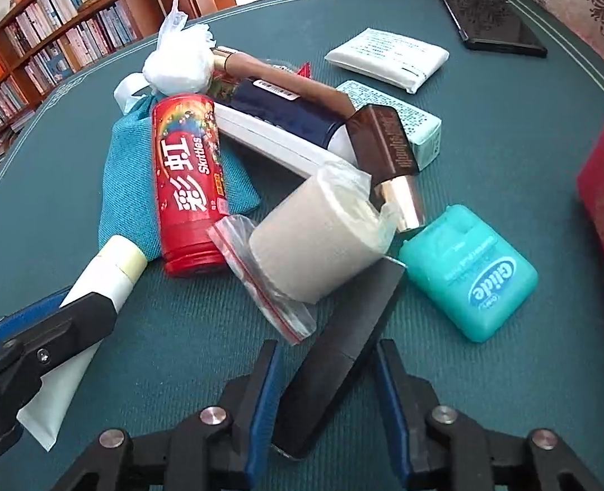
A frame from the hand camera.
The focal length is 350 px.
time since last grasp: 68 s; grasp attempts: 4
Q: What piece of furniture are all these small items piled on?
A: A dark green table
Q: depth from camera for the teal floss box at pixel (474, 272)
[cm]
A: 11.6
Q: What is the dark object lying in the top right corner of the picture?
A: A black phone
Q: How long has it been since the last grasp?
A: 68 seconds
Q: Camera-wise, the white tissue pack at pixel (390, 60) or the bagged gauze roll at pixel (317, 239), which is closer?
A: bagged gauze roll
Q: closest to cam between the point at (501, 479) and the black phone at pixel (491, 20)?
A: point at (501, 479)
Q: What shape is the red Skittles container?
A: It is a cylinder with rounded edges.
